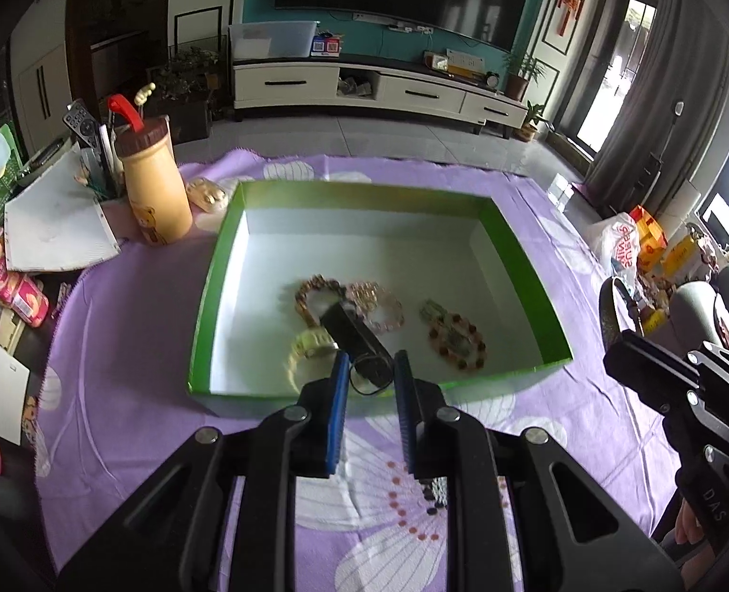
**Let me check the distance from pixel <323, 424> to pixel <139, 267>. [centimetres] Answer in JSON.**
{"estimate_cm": 31}

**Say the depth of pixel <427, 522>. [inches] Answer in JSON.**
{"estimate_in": 7}

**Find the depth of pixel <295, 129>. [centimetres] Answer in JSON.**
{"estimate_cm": 140}

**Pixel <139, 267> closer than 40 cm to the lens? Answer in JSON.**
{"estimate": true}

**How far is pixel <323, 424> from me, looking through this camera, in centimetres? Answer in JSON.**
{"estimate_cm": 8}

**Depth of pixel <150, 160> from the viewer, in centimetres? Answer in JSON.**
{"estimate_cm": 21}

